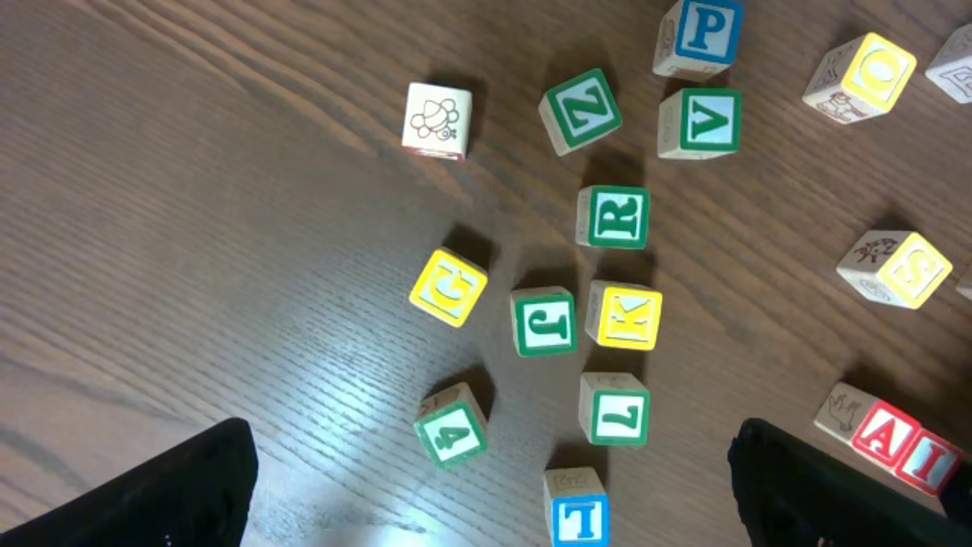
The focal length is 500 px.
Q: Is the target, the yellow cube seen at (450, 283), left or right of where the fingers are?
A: left
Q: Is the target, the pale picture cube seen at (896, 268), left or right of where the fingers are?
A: right
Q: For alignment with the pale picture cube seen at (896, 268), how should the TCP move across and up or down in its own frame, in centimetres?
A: right: 20.9 and down: 3.5
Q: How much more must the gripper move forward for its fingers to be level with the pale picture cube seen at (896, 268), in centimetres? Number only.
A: 15.6
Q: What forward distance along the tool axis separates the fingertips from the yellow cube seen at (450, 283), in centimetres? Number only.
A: 14.8
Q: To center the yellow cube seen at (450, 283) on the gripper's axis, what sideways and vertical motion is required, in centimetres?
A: left: 1.9 and down: 4.0
